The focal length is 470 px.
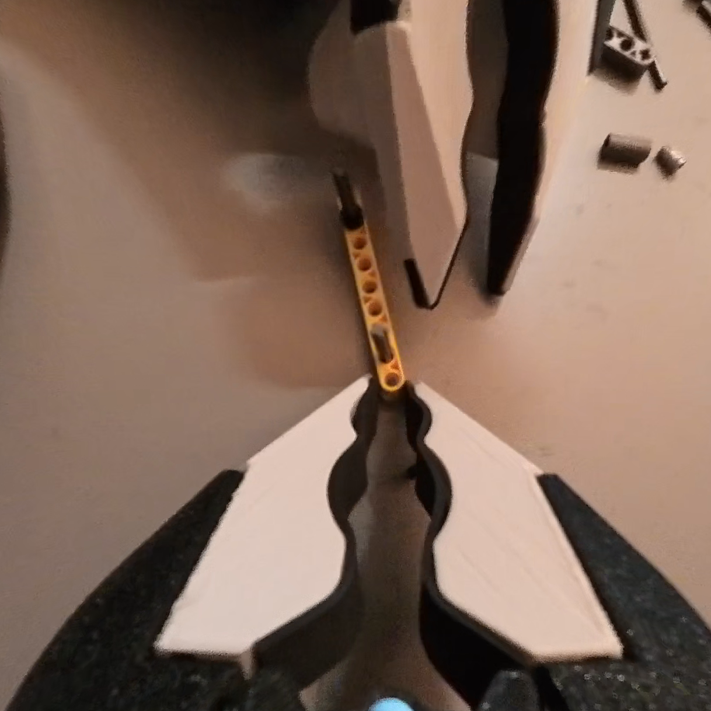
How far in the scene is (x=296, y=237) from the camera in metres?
0.174

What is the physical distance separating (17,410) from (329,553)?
129 millimetres

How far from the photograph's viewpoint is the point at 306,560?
0.073m

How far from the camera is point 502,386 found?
6.15 inches

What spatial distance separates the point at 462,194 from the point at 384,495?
90 mm

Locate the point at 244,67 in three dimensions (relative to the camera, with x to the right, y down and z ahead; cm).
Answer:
(-3.9, -10.3, 19.5)

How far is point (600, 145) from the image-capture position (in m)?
0.186

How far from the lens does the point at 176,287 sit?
0.168 m

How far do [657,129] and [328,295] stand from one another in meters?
0.144

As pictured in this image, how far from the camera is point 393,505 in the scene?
144 mm

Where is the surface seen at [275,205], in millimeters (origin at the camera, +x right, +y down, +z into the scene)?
(-27, -51, 178)

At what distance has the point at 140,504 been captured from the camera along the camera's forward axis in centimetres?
14.5

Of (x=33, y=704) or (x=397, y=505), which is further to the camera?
(x=397, y=505)

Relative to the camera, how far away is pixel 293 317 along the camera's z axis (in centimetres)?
16.5

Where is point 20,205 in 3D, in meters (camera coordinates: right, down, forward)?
(-0.110, -0.047, 0.177)

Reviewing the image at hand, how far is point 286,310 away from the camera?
165 millimetres

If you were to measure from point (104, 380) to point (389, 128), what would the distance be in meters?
0.114

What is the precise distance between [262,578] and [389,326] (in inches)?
4.00
